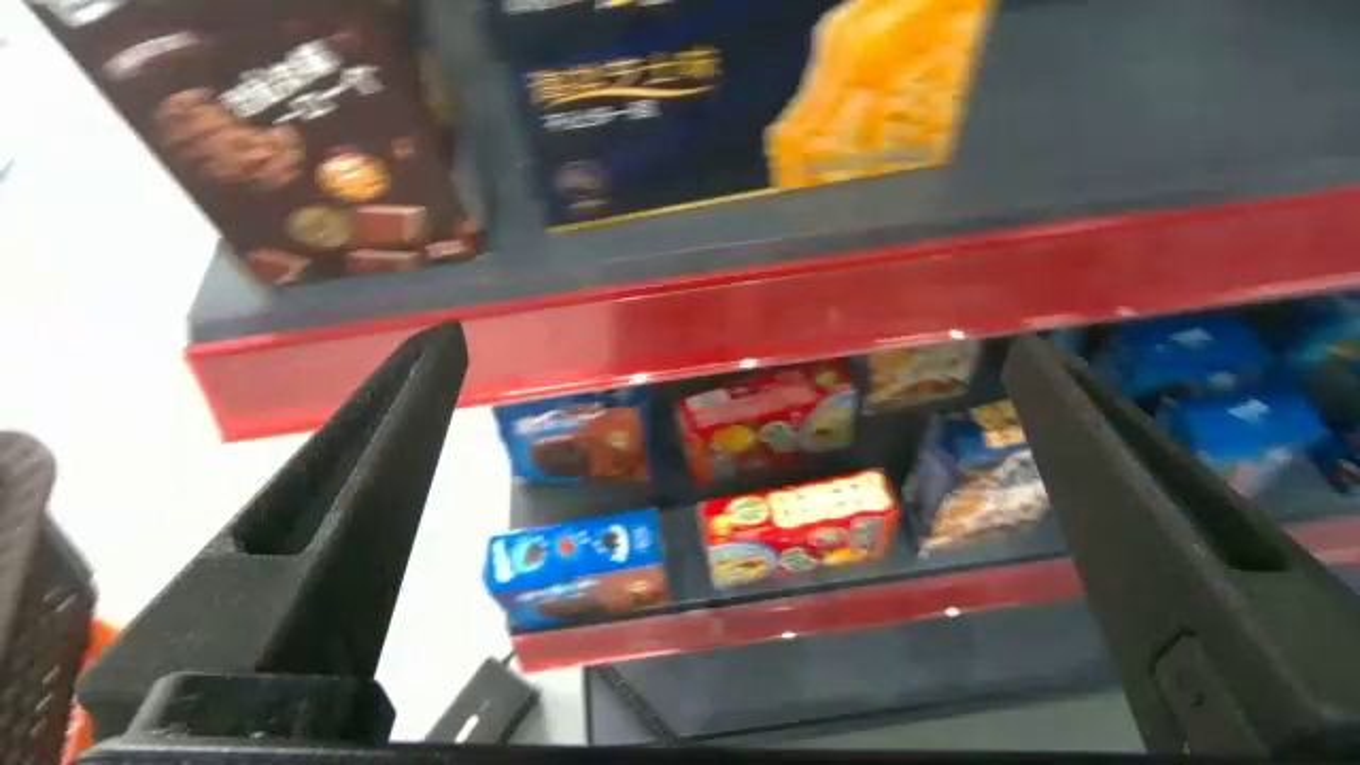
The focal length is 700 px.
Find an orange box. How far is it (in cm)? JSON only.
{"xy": [791, 530], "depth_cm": 50.5}
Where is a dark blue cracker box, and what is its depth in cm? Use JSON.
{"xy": [579, 570], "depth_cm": 49.3}
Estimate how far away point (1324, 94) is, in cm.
26.6
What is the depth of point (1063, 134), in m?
0.263
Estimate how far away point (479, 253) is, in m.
0.248
